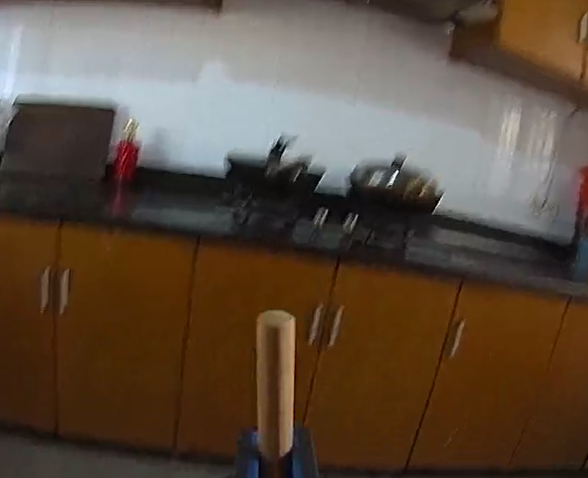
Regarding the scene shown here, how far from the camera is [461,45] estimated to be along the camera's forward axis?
178.9 centimetres

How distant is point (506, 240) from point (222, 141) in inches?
48.53

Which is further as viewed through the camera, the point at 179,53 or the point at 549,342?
the point at 179,53

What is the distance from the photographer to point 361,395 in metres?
1.485

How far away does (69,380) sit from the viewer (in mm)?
1376

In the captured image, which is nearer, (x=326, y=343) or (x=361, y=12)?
(x=326, y=343)

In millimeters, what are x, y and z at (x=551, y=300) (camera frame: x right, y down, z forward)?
(834, 173, 1490)

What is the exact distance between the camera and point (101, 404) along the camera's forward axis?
140.4 cm

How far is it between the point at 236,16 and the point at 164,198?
762mm

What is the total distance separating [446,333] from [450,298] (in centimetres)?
11.3

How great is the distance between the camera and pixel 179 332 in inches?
54.50

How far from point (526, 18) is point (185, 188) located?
1.378 m

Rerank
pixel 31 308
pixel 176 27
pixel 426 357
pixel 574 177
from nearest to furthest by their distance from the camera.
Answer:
pixel 31 308 → pixel 426 357 → pixel 176 27 → pixel 574 177

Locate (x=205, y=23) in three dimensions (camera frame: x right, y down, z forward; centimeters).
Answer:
(-32.1, -82.4, 178.5)

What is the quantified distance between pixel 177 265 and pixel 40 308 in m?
0.429

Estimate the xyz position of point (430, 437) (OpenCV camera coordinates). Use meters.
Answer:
(0.462, 0.647, 1.554)

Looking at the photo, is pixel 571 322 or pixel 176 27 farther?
pixel 176 27

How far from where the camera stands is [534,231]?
2.069 meters

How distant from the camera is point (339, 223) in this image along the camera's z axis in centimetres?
160.9

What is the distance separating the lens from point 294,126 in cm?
188.4

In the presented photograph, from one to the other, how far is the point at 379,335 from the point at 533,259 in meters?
0.823

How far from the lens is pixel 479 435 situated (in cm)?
157.3

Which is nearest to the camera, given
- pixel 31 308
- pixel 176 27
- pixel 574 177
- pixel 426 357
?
pixel 31 308
